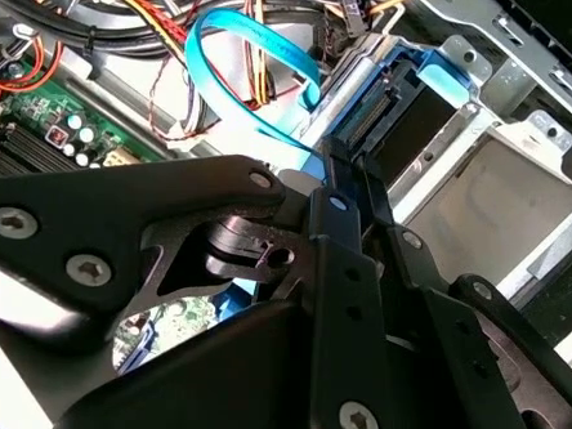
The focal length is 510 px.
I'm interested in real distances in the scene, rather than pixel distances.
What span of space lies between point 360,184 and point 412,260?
0.032 m

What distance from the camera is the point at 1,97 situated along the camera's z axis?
0.301m

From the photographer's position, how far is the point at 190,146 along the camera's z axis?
0.312m

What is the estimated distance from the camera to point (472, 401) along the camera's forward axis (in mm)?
77

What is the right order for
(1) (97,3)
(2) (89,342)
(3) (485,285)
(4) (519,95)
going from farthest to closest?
(1) (97,3), (4) (519,95), (3) (485,285), (2) (89,342)

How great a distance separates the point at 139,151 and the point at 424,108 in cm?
20.4

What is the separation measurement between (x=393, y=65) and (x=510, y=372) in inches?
3.86

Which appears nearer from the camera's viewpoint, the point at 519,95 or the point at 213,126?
the point at 519,95

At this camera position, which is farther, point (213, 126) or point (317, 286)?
point (213, 126)

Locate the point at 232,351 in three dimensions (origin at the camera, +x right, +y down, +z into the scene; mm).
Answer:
(-8, 21, 77)

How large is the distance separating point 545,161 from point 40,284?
158mm

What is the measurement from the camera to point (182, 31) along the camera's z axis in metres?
0.233

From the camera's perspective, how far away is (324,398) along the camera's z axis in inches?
2.62

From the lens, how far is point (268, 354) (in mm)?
79

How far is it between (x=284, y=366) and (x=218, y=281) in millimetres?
38

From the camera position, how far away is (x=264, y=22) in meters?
0.229

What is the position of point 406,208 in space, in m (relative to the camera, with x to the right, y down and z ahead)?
(0.041, -0.002, 0.171)

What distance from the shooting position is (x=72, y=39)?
24.9 cm

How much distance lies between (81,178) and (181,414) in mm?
45

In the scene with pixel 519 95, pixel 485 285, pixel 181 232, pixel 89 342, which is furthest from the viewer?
pixel 519 95

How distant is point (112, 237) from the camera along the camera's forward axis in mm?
80

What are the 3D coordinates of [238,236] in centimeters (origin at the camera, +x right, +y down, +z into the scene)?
(-1.0, 0.5, 10.7)

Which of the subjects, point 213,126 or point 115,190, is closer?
point 115,190
